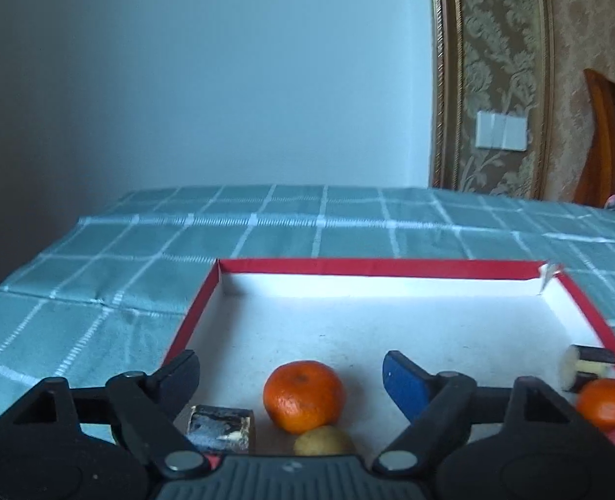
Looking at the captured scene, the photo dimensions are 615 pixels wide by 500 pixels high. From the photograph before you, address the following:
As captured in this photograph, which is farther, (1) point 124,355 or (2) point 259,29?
(2) point 259,29

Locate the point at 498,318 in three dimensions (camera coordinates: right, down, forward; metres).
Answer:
(0.164, 0.056, 0.278)

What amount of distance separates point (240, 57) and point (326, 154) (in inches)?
11.60

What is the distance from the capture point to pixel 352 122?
805 millimetres

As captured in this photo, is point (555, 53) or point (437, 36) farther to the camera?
point (555, 53)

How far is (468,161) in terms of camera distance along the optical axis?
813 mm

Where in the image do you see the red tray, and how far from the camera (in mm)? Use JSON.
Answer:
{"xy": [371, 267], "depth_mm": 307}

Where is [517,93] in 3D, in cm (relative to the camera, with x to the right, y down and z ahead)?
(54.1, -40.7, 76.3)

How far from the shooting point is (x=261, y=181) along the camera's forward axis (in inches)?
32.51

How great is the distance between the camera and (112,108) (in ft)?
2.272

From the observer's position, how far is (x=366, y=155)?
0.843 m

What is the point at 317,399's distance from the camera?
175 mm

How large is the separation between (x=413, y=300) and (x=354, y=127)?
605mm

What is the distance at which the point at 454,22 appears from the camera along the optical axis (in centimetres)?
65.9

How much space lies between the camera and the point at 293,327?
0.899 ft

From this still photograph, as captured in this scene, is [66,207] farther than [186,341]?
Yes

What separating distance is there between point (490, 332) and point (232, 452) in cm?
21.7

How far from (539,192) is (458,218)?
62.6cm
